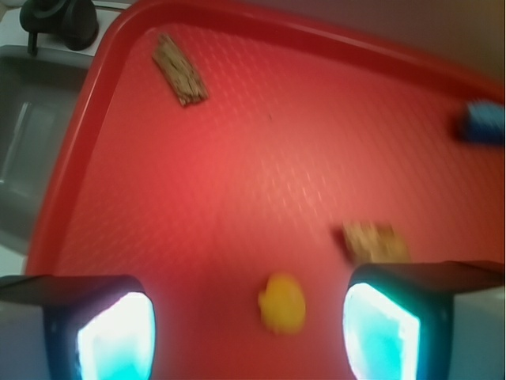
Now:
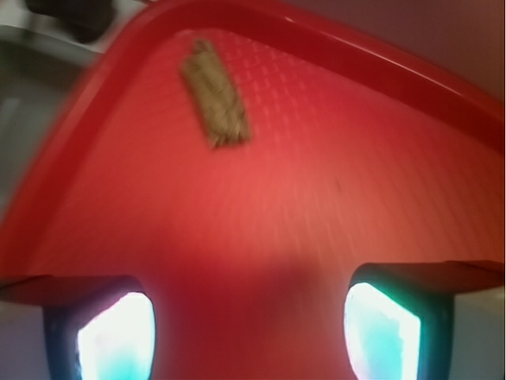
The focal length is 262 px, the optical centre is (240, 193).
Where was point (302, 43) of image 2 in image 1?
[234, 24]
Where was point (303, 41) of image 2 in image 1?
[234, 22]
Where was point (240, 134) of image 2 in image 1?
[200, 94]
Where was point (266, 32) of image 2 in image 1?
[208, 20]
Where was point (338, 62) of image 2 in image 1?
[261, 33]
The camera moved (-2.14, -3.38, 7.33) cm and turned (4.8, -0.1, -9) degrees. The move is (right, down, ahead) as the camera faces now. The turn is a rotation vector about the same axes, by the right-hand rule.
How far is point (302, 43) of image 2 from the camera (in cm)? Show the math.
Same point in image 1: (234, 24)
Lens distortion: too large to triangulate
Depth by eye ≈ 15.5 cm
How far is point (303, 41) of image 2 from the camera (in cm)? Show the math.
Same point in image 1: (234, 22)
Lens distortion: too large to triangulate
Depth by eye ≈ 15.4 cm
